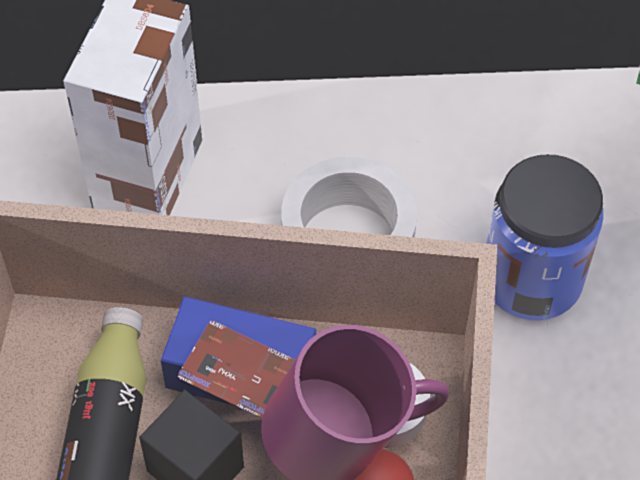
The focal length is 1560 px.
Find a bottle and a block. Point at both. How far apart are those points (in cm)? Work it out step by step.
Bottle: pixel (106, 403), depth ≈ 112.1 cm
Block: pixel (191, 443), depth ≈ 109.1 cm
Offset in the image plane ≈ 6.8 cm
Depth offset = 112.1 - 109.1 = 3.0 cm
Total distance = √(offset in the image plane² + depth offset²) = √(6.8² + 3.0²) = 7.4 cm
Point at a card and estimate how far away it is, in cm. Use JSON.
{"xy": [235, 368], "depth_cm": 113.2}
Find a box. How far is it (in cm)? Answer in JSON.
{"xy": [136, 105], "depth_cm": 111.4}
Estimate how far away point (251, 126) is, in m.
1.31
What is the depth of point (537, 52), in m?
1.82
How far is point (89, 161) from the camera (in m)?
1.20
